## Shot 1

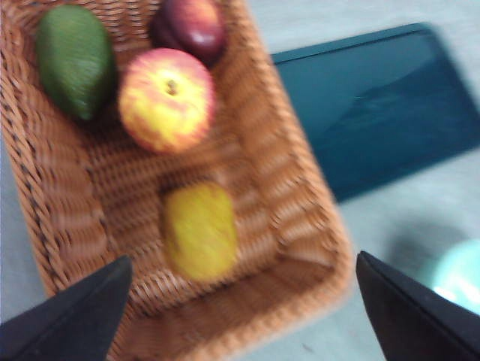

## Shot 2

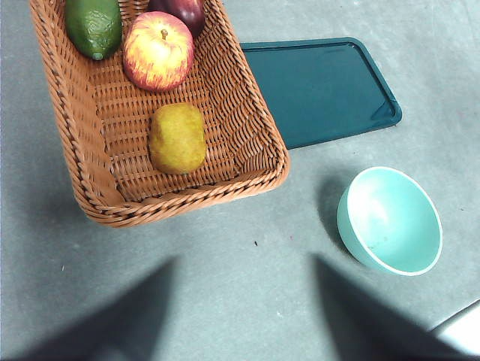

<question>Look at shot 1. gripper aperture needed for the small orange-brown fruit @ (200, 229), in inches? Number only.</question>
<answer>2.0</answer>
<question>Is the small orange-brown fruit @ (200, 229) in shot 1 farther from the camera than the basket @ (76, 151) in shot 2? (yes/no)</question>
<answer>no</answer>
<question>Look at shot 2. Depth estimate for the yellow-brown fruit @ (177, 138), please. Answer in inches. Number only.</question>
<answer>12.4</answer>
